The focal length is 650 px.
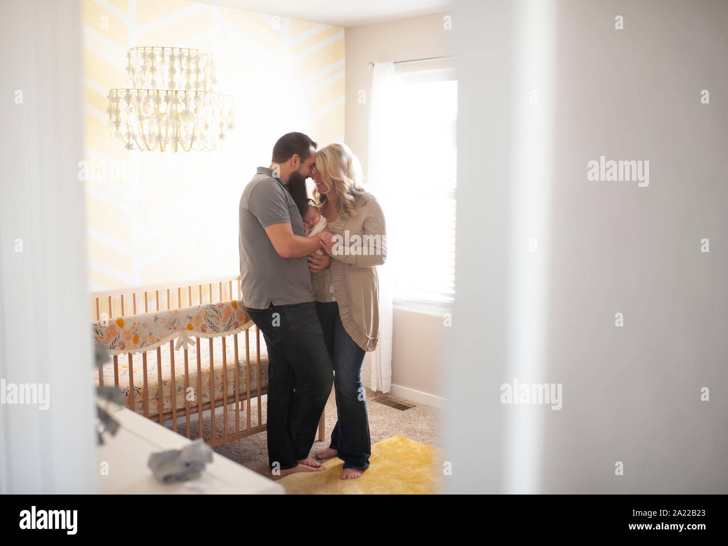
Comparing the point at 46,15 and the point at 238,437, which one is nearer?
the point at 46,15

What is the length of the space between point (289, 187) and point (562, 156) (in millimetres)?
1497

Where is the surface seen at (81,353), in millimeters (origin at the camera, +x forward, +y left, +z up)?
(1209, 527, -149)

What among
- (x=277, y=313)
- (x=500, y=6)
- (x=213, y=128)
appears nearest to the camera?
(x=500, y=6)

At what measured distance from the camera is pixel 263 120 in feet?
12.4

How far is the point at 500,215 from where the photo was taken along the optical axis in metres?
1.20

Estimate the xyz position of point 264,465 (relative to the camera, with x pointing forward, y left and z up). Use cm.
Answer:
(282, 43, -83)

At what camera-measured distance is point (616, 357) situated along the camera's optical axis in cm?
126

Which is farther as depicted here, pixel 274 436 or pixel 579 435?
pixel 274 436

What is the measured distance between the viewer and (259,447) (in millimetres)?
3038

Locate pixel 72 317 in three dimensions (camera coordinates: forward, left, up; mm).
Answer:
(1205, 542, -82)

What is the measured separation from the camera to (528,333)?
125 centimetres

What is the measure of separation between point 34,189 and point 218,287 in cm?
245

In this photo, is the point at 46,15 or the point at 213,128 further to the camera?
the point at 213,128

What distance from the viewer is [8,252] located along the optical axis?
127cm

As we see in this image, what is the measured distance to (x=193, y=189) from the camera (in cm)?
352

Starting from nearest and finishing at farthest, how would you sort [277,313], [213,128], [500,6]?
[500,6], [277,313], [213,128]

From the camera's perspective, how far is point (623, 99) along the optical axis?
47.4 inches

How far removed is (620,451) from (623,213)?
47 cm

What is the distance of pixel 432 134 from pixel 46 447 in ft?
9.42

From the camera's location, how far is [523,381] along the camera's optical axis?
4.10 feet

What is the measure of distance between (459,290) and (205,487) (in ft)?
2.05

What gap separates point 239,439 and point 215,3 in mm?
2247
